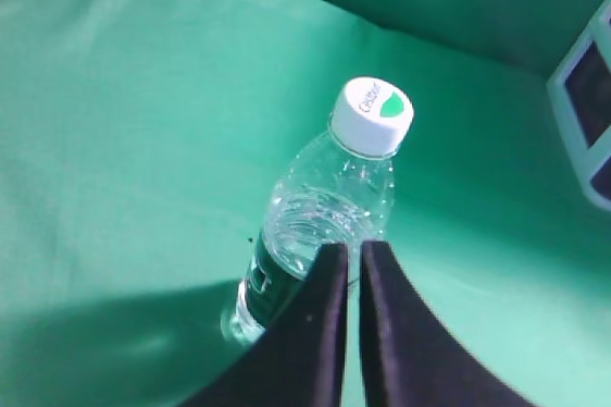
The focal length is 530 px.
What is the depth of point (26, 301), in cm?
30.2
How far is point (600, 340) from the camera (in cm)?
40.7
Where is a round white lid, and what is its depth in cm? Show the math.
Location: (373, 111)
Edges: (337, 100), (406, 134)
Size in the image = √((406 − 337)² + (134 − 100)²) = 77 px
Physical size ≈ 3.2 cm
Depth = focal length × physical size ÷ size in the image = 530 × 3.2 ÷ 77 = 22.0 cm
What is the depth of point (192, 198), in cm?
39.1
